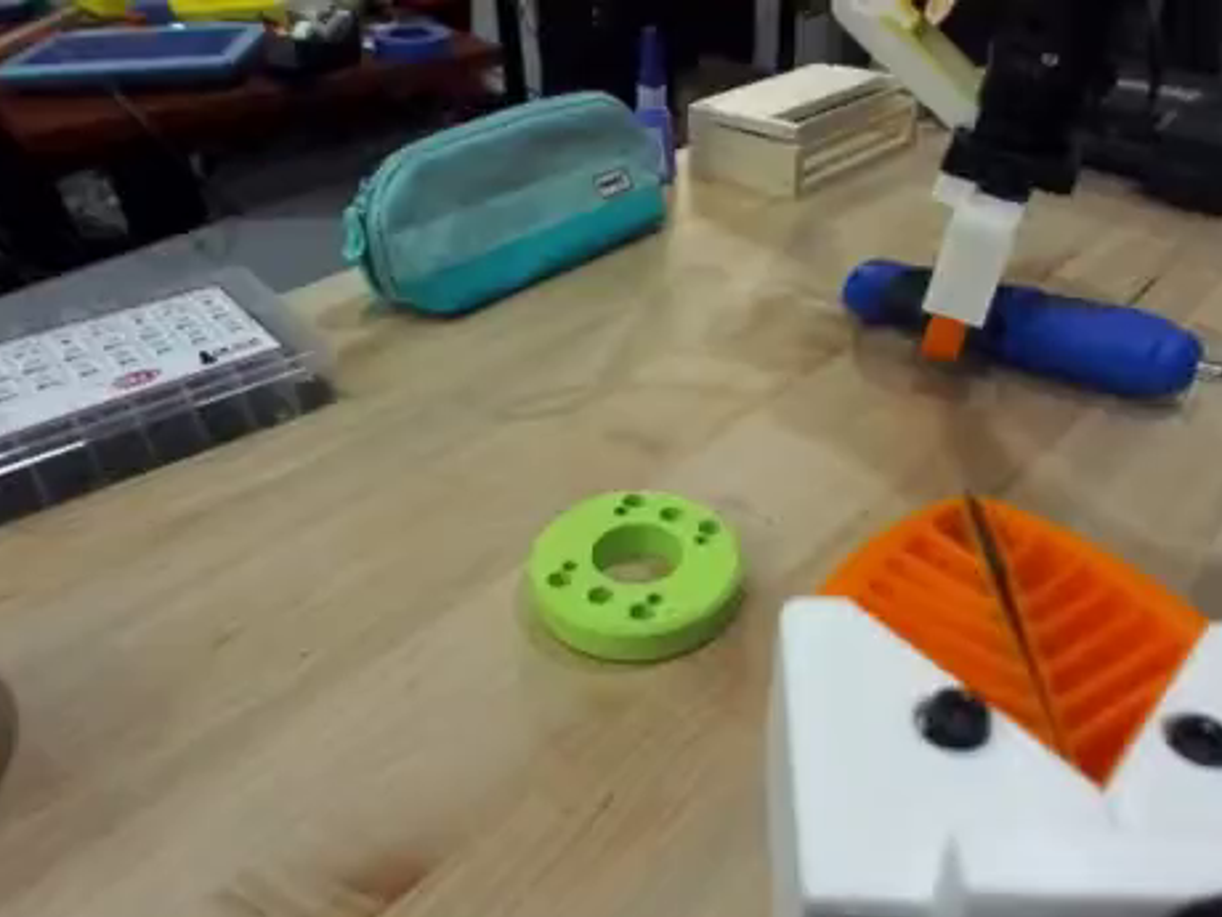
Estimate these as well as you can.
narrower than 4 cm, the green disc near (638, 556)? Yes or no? No
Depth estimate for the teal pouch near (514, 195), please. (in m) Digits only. 0.630
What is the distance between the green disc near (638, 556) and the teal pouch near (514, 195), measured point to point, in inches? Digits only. 12.4
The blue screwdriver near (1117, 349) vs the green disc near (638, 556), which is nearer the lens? green disc
